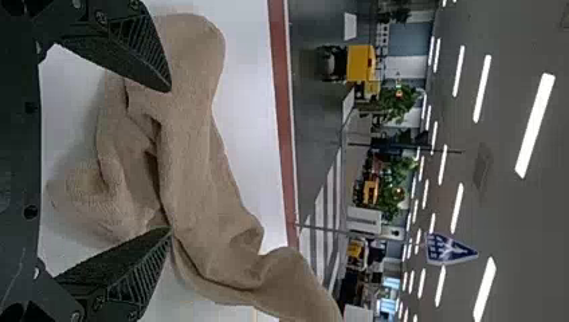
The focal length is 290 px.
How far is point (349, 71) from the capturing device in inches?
180.33

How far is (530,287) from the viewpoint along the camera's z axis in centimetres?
320.2

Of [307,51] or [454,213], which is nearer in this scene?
[307,51]

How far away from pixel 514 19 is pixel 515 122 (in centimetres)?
167.9

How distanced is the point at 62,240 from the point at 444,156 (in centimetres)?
900.5

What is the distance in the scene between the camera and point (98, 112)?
0.250 m

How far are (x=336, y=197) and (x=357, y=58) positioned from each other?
314.7 cm

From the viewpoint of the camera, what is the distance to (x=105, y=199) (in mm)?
253

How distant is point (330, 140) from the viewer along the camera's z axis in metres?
5.530

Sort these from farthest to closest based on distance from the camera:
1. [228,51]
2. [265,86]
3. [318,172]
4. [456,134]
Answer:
[456,134], [318,172], [265,86], [228,51]

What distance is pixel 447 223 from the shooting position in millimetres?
7067

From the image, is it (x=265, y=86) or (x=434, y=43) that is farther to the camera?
(x=434, y=43)

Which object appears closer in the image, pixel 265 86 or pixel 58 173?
pixel 58 173

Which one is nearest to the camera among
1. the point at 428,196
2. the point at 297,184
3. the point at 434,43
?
the point at 297,184

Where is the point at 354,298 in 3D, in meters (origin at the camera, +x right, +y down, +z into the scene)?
(2.117, 4.182, 8.705)

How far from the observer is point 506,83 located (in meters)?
4.382

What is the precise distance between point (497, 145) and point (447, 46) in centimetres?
632.1

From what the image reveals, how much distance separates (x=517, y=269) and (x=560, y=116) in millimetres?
1881

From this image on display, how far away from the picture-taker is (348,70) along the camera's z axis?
4584mm

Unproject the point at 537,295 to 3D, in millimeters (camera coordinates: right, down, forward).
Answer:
(2678, 1443, 3053)

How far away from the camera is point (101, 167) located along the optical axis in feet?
0.834

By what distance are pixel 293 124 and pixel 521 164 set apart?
2910mm

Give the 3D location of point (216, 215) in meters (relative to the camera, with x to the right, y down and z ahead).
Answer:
(-0.096, 0.078, 0.409)
